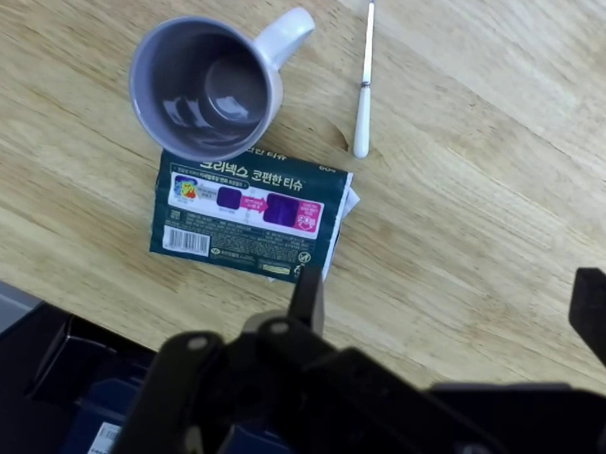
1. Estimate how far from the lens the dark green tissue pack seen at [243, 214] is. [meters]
0.399
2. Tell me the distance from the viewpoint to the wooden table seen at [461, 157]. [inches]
16.7
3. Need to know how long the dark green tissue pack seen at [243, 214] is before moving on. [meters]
0.161
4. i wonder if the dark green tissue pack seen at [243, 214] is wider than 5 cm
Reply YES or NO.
YES
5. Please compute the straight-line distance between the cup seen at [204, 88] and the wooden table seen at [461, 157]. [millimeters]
232
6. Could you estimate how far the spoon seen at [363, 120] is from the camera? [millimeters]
405
